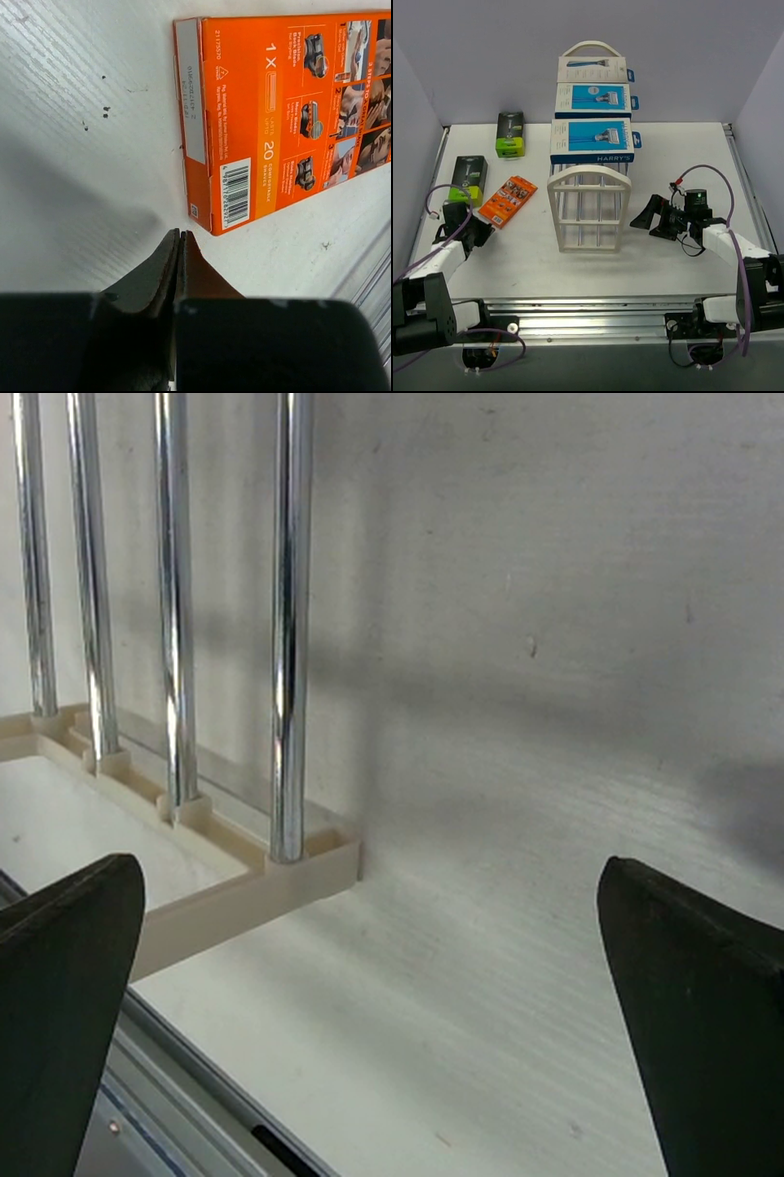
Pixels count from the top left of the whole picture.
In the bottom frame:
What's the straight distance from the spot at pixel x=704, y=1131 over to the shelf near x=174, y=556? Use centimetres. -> 20.3 centimetres
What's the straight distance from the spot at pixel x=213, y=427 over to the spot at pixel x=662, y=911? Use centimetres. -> 21.3 centimetres
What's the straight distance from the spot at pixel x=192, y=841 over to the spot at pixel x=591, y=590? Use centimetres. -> 15.5 centimetres
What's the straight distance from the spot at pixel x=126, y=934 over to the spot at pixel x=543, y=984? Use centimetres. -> 11.3 centimetres
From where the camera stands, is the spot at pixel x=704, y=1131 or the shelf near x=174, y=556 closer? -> the spot at pixel x=704, y=1131
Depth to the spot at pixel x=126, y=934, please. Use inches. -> 5.5 inches
